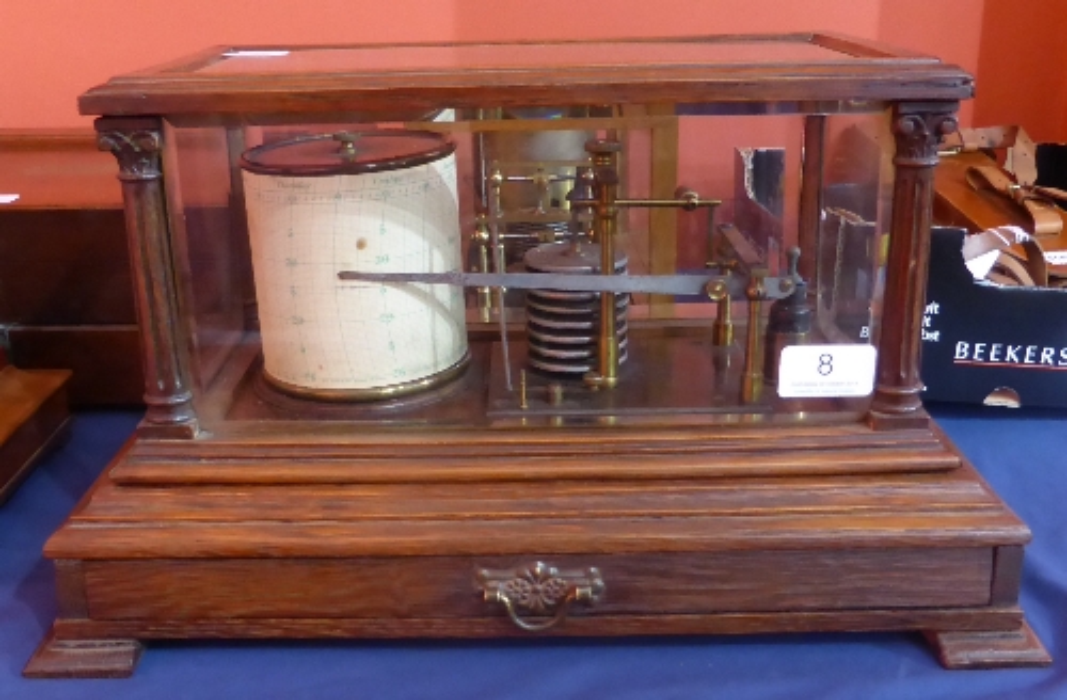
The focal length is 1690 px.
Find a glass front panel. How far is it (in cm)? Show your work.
Pixel: (538, 220)
Edge pixels: (180, 284), (884, 252)
Size in the image = sqrt((884 - 180)**2 + (284 - 252)**2) = 705 px
True size ~ 28.6 cm
Depth = focal length * true size / size in the image = 1690 * 28.6 / 705 = 68.6 cm
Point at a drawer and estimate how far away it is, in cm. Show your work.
Pixel: (615, 575)
Edge pixels: (90, 587), (986, 575)
Size in the image = sqrt((986 - 90)**2 + (587 - 575)**2) = 896 px
True size ~ 33.1 cm
Depth = focal length * true size / size in the image = 1690 * 33.1 / 896 = 62.4 cm
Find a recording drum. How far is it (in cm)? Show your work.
Pixel: (355, 235)
Edge pixels: (344, 133), (368, 398)
Size in the image = sqrt((368 - 344)**2 + (398 - 133)**2) = 266 px
True size ~ 10.5 cm
Depth = focal length * true size / size in the image = 1690 * 10.5 / 266 = 66.7 cm
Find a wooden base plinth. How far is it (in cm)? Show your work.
Pixel: (521, 521)
Edge pixels: (52, 547), (1025, 538)
Size in the image = sqrt((1025 - 52)**2 + (547 - 538)**2) = 973 px
True size ~ 36.0 cm
Depth = focal length * true size / size in the image = 1690 * 36.0 / 973 = 62.5 cm
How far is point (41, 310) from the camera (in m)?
0.808
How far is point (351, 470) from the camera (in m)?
0.641
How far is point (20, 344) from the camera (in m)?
0.808
